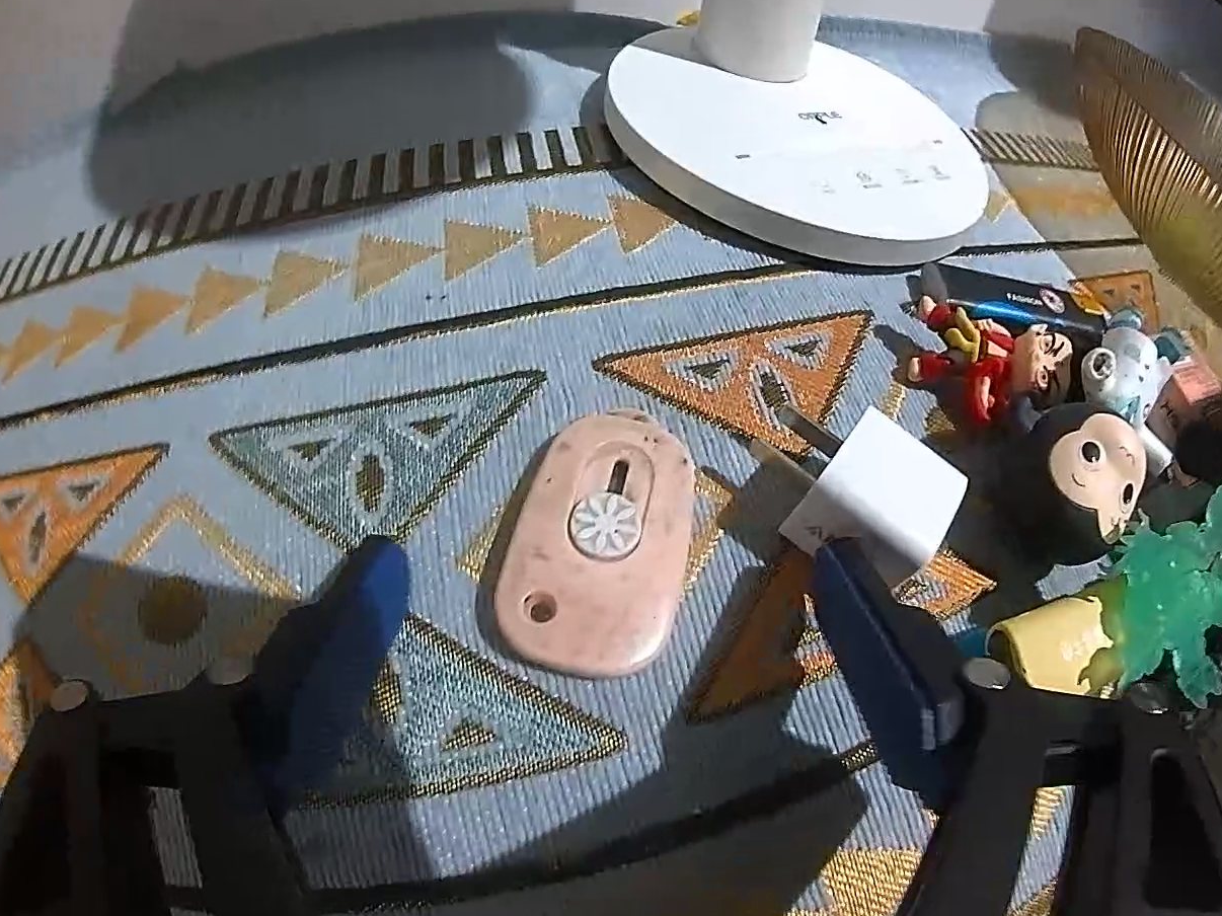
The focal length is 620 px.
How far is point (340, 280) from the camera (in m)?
0.166
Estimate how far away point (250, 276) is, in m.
0.164
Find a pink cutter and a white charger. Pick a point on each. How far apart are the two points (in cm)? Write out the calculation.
Pink cutter: pixel (595, 543), depth ≈ 11.6 cm
White charger: pixel (882, 503), depth ≈ 10.8 cm
Offset in the image plane ≈ 5.5 cm
Depth offset = 11.6 - 10.8 = 0.8 cm
Total distance = √(offset in the image plane² + depth offset²) = √(5.5² + 0.8²) = 5.6 cm
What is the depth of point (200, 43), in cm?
21.0
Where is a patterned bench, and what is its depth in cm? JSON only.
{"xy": [157, 351], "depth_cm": 14.6}
